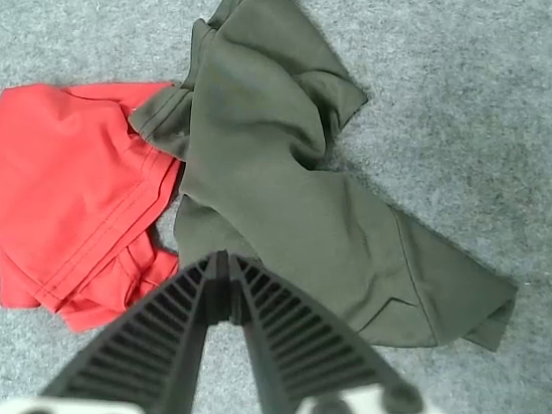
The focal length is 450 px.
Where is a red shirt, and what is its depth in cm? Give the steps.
Location: (65, 196)
Edges: (75, 87), (78, 331)
Size in the image = sqrt((78 - 75)**2 + (331 - 87)**2) = 244 px
Real size ~ 18.6 cm
Depth = focal length * real size / size in the image = 450 * 18.6 / 244 = 34.3 cm
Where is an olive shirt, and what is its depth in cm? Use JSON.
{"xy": [287, 175], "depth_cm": 25.5}
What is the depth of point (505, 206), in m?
0.285
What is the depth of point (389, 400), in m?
0.075
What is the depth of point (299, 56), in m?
0.313
